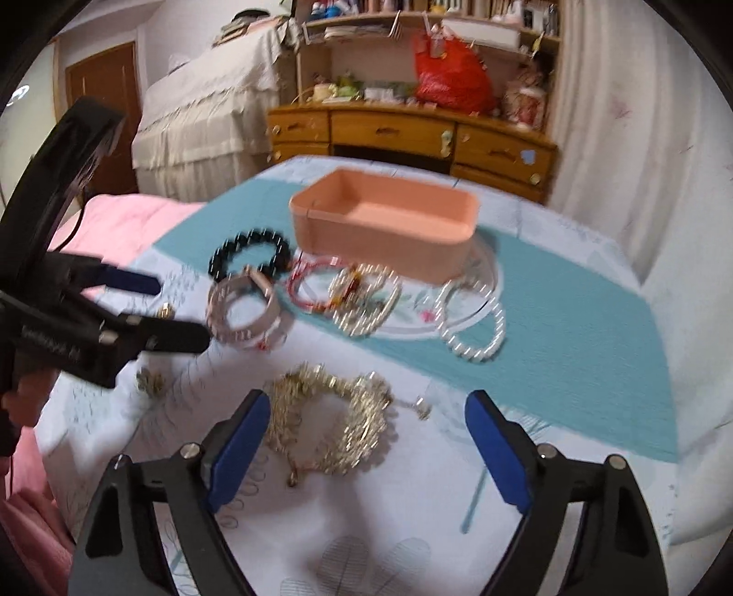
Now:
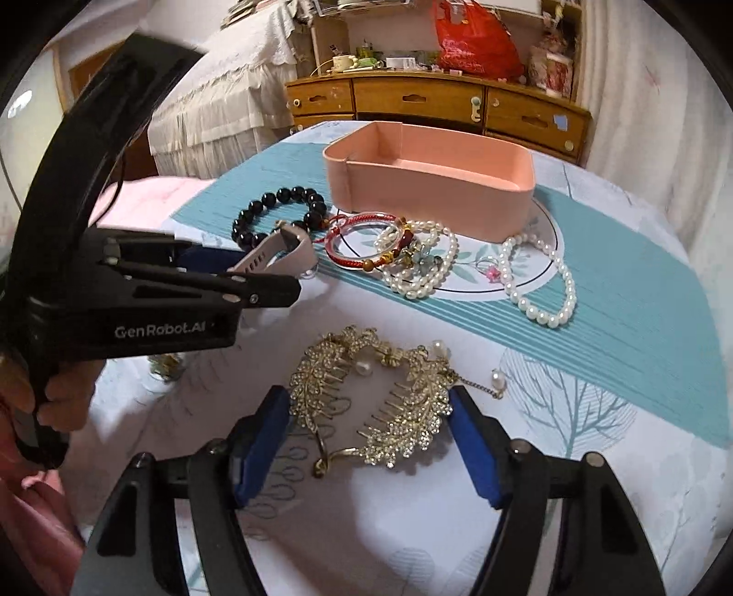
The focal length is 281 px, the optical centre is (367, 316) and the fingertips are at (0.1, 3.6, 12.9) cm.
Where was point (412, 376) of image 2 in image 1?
[355, 402]
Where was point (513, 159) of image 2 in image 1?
[464, 205]
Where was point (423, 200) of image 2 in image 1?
[373, 247]
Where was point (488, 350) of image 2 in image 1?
[417, 380]
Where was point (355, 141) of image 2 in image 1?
[319, 190]
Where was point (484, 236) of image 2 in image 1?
[426, 279]
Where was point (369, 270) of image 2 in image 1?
[321, 312]
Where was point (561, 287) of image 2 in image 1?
[492, 325]
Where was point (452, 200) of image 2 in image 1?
[397, 249]
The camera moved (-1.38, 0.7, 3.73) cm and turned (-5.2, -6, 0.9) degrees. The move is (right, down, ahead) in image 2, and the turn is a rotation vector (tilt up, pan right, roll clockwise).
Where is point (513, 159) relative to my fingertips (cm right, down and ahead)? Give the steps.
In image 1: (464, 205)
Lens distortion: too large to triangulate
Depth by eye ≈ 22.6 cm
Right of the camera ≈ 14.9 cm
Down from the camera ≈ -16.0 cm
Offset = (right, down, depth) - fingertips = (14.9, -16.0, 22.6) - (0.1, 3.6, 12.9) = (14.8, -19.6, 9.7) cm
Between the fingers? no
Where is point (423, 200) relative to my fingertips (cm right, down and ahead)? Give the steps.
In image 1: (373, 247)
Lens distortion: too large to triangulate
Depth by eye ≈ 19.0 cm
Right of the camera ≈ 4.1 cm
Down from the camera ≈ -8.4 cm
Offset = (right, down, depth) - fingertips = (4.1, -8.4, 19.0) - (0.1, 3.6, 12.9) = (4.0, -12.0, 6.1) cm
Between the fingers? no
